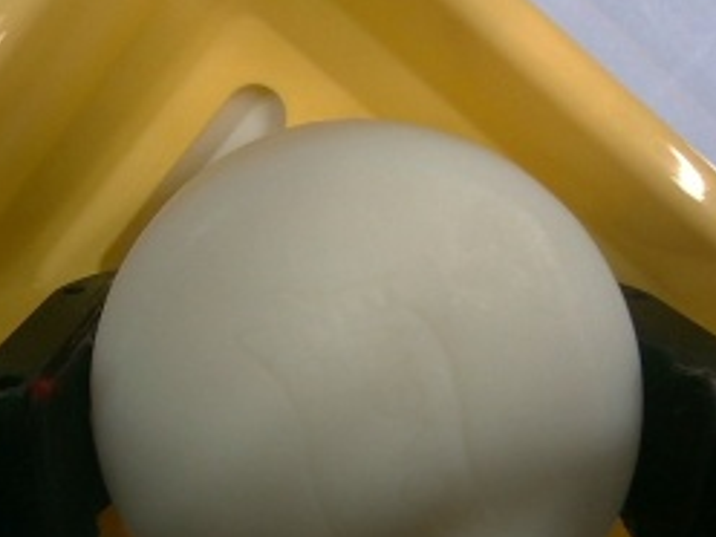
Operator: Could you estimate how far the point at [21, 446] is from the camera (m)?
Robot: 0.064 m.
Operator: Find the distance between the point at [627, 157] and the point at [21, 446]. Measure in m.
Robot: 0.079 m.
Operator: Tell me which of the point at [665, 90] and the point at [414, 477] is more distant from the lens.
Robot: The point at [665, 90].
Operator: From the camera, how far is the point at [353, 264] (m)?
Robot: 0.069 m.
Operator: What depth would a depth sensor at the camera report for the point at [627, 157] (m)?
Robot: 0.081 m.
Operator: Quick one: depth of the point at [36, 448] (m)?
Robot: 0.064 m.
